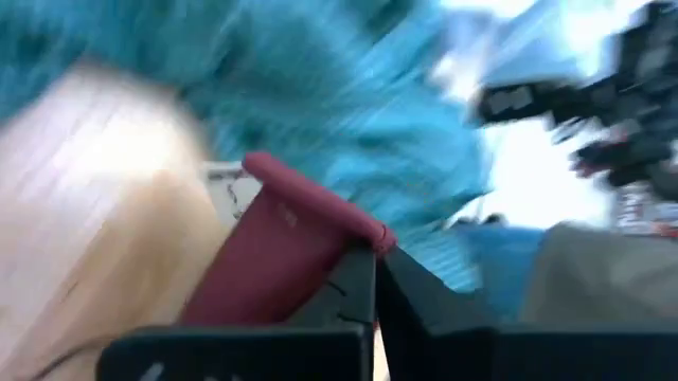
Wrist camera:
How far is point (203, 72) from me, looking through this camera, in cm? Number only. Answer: 18.5
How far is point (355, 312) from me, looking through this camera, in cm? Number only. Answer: 6.2
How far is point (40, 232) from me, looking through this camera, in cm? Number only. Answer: 17.8
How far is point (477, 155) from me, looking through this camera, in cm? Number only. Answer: 27.9
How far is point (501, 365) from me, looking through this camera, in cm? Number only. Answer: 3.7
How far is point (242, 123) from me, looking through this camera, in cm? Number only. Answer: 20.7
